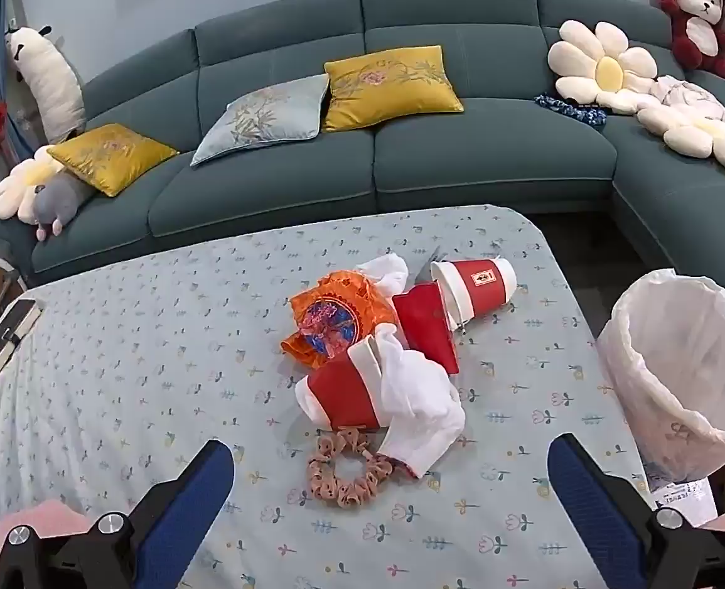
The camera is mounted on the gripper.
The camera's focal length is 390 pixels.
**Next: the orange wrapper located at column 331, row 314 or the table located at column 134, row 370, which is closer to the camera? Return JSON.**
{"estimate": "orange wrapper"}

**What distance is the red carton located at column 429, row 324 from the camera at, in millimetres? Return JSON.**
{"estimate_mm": 358}

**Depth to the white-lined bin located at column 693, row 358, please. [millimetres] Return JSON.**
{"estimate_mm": 409}

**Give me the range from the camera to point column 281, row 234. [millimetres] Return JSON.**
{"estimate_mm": 650}

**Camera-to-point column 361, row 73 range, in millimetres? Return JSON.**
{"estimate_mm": 1140}

